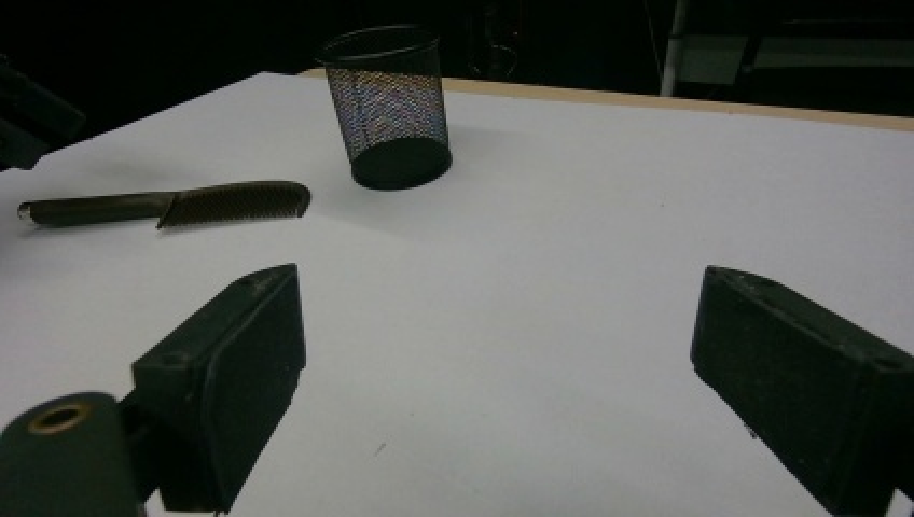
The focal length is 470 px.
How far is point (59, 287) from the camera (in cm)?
30.0
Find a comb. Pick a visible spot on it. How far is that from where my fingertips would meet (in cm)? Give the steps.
Where the fingertips would meet: at (493, 285), depth ≈ 11.2 cm
Comb: at (171, 203), depth ≈ 35.5 cm
Ahead = object depth - fingertip depth = 35.5 - 11.2 = 24.3 cm
Right of the fingertips ≈ -22.6 cm
Down from the fingertips ≈ -4.8 cm
Distance = √(ahead² + right² + down²) = √(24.3² + (-22.6)² + (-4.8)²) = 33.5 cm
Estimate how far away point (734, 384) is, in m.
0.086
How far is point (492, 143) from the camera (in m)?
0.404
